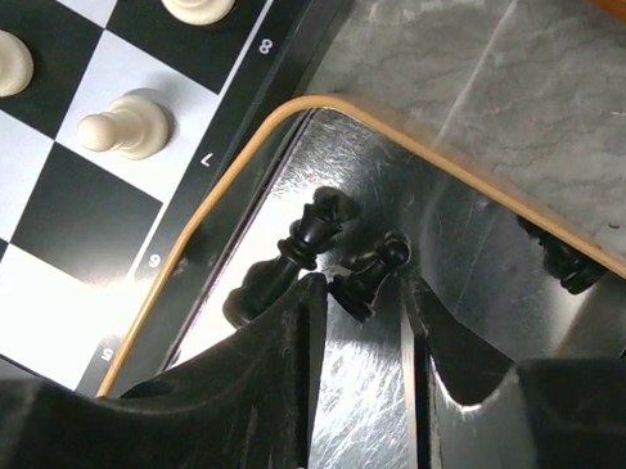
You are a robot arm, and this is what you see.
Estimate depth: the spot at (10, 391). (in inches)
Around 1.5 in.
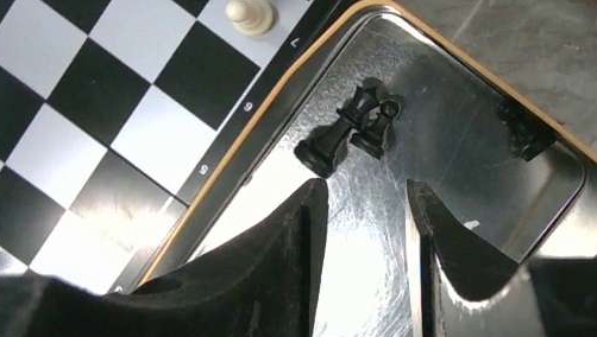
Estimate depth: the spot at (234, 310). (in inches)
Around 3.1 in.
